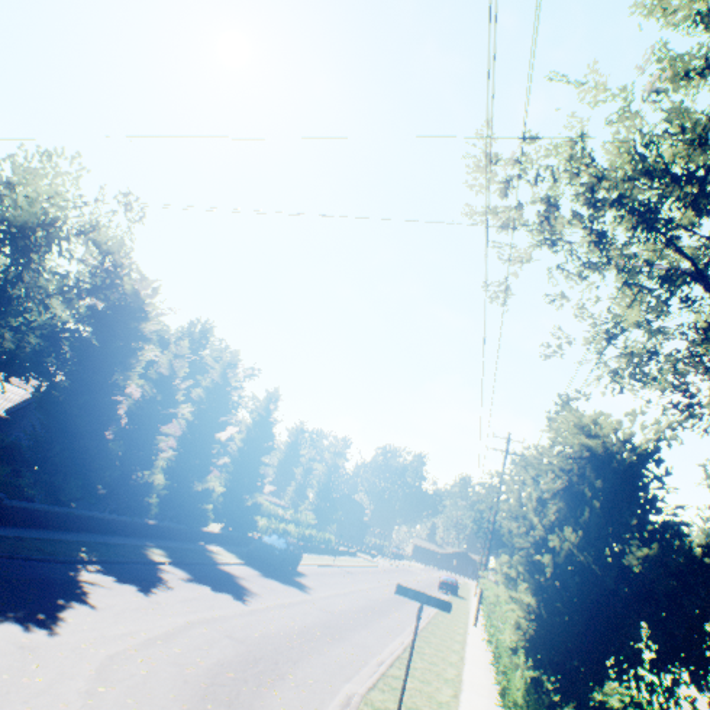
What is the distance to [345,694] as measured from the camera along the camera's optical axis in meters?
9.78

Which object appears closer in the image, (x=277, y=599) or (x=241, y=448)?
(x=277, y=599)

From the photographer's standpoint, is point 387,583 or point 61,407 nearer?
point 61,407

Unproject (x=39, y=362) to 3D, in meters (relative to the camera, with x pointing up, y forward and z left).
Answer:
(-0.42, 21.34, 15.01)

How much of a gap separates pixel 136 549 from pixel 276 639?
8121 mm

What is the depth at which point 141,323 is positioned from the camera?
19598mm

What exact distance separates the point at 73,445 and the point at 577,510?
18062 millimetres

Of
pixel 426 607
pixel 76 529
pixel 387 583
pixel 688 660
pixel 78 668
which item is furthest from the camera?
pixel 387 583

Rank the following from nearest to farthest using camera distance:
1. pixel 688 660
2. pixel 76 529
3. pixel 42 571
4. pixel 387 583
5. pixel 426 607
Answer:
pixel 688 660, pixel 42 571, pixel 76 529, pixel 426 607, pixel 387 583

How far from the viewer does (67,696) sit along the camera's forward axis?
241 inches

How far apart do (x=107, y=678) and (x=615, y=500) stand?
27.4 feet

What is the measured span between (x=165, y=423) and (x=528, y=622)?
18923 millimetres

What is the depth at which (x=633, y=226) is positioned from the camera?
15816 millimetres

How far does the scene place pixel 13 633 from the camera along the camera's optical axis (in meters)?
7.38

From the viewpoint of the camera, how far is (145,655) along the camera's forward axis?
27.1ft

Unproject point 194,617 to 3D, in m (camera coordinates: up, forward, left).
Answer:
(-6.71, 11.52, 4.10)

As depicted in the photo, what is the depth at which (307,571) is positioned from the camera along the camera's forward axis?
93.3 feet

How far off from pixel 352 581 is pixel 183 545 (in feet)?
43.7

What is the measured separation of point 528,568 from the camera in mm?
7453

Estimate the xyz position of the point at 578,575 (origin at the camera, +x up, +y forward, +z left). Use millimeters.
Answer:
(-3274, 6953, -3282)

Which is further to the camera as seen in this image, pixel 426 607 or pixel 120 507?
pixel 426 607

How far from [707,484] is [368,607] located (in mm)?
69974

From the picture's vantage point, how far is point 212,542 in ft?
85.7
